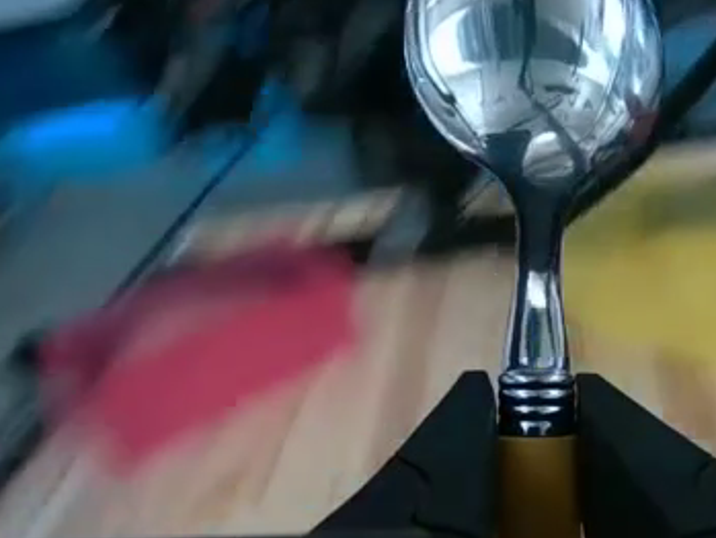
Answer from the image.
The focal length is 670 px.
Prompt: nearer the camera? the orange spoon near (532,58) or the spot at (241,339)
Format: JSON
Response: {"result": "orange spoon near (532,58)"}

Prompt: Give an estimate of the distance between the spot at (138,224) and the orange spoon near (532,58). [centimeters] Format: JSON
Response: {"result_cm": 363.7}

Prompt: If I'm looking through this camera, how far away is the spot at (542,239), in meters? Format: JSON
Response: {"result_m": 0.100}

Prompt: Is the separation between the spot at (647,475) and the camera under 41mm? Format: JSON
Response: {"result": false}

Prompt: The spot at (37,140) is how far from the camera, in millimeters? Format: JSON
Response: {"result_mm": 4434}

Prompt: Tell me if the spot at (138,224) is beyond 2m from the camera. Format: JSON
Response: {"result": true}

